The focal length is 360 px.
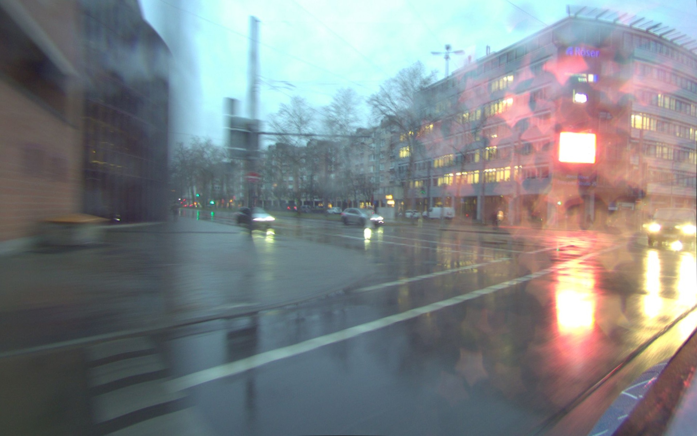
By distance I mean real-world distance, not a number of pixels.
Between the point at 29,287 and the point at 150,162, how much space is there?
698 inches

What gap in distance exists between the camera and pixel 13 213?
9942 mm

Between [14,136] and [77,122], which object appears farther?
[77,122]

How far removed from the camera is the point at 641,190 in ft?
141

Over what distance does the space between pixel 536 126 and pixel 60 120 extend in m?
49.5

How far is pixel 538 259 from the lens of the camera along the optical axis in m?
11.6

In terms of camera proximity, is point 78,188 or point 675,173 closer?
point 78,188

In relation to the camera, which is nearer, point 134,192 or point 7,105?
point 7,105

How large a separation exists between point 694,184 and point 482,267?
201 feet

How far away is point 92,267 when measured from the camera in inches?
326

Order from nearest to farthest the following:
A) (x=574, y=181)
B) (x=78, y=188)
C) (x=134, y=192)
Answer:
(x=78, y=188)
(x=134, y=192)
(x=574, y=181)

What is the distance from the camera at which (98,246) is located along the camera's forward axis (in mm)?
11603

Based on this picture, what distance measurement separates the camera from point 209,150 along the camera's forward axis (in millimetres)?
75809

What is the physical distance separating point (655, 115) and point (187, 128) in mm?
59678

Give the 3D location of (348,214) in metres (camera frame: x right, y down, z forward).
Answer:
(0.38, 0.10, 31.57)

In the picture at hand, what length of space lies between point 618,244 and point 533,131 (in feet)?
114

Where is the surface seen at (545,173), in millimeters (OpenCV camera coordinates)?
(25646, -4933, 45805)

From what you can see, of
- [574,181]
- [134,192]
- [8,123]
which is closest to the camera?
[8,123]

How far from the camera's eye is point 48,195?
40.6ft

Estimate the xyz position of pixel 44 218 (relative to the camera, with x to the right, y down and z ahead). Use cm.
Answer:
(-1010, 14, 1217)

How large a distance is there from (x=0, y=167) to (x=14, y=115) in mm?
1645

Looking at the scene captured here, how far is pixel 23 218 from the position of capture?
10551 millimetres

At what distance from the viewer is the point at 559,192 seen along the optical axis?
46.8 m
